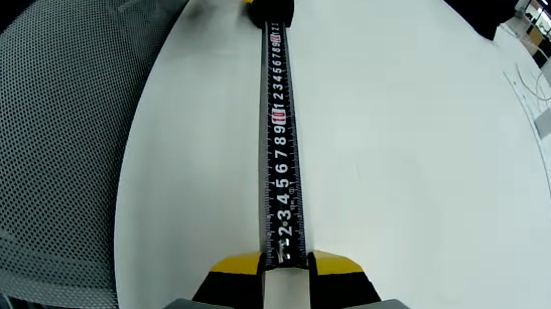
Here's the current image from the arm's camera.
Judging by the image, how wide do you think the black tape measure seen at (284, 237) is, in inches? That'd be about 0.9 inches.
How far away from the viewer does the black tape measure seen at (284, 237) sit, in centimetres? 11.8 centimetres, roughly.
